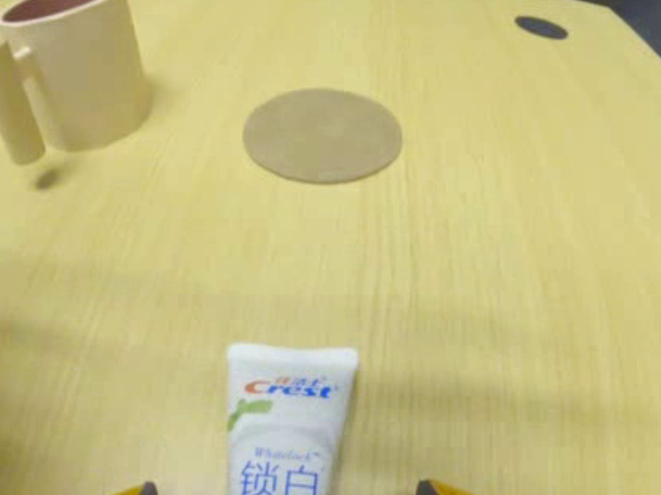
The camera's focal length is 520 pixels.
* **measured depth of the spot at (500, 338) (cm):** 19.8
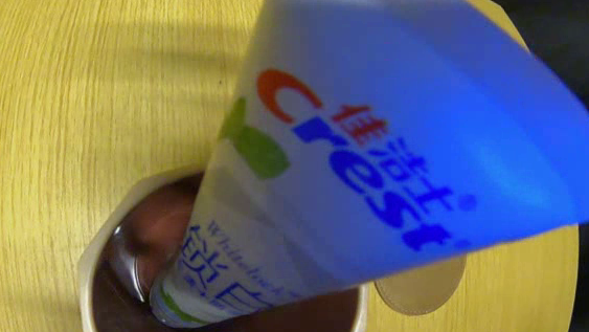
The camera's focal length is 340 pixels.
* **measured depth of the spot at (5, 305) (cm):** 15.0
